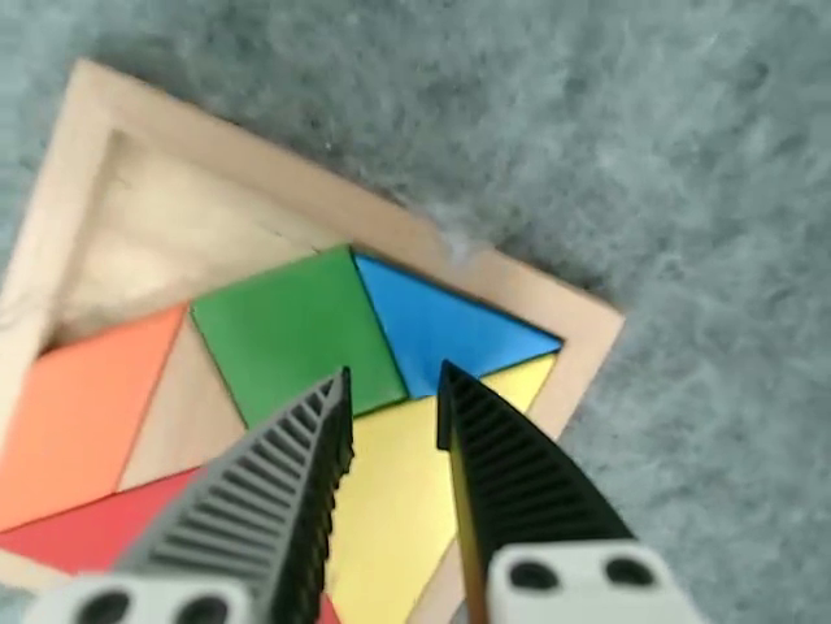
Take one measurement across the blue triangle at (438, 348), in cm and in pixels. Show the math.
Actual size ≈ 2.4 cm
Edge pixels: (418, 397), (460, 296)
Size in the image = √((460 - 418)² + (397 - 296)²) = 109 px
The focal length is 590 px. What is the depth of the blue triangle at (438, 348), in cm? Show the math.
Depth = focal length × actual size / size in the image = 590 × 2.4 / 109 = 13.0 cm
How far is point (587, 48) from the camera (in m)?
0.118
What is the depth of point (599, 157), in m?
0.124
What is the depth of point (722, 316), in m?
0.133
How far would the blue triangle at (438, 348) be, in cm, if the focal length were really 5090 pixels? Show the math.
Depth = focal length × actual size / size in the image = 5090 × 2.4 / 109 = 112.1 cm
